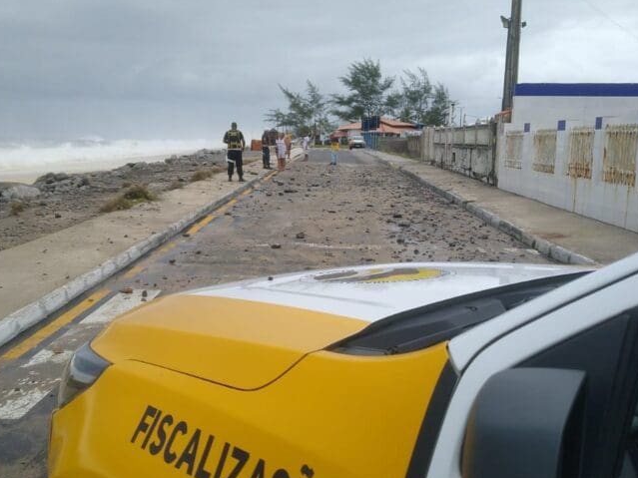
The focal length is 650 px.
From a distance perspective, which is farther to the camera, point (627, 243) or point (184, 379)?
point (627, 243)

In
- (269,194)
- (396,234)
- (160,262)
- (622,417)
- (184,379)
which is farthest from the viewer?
(269,194)

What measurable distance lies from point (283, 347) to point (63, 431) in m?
0.82

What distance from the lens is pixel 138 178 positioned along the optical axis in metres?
24.9

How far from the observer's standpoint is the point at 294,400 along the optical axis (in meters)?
1.56

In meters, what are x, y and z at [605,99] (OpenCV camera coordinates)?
(10.76, -5.25, 24.67)

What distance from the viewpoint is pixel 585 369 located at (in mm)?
1186

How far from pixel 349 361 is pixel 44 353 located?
413 cm

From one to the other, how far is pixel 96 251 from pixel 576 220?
27.5 ft

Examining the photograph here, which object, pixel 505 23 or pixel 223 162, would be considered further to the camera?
pixel 223 162

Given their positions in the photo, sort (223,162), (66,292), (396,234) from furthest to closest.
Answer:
(223,162) → (396,234) → (66,292)

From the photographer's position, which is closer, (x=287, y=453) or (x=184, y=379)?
(x=287, y=453)

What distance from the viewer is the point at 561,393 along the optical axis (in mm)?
1130

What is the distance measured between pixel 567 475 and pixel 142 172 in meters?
28.6

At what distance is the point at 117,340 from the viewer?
2.20m

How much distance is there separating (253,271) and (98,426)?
6012 millimetres

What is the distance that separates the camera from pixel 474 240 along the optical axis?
34.1 ft

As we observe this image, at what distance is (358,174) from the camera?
2768cm

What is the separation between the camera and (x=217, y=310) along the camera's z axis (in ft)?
7.04

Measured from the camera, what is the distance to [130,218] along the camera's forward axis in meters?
12.1

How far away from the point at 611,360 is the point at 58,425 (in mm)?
1663

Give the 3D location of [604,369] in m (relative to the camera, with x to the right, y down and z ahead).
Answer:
(0.51, 0.23, 1.17)

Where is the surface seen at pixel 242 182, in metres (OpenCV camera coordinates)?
(-2.49, -1.84, 20.98)
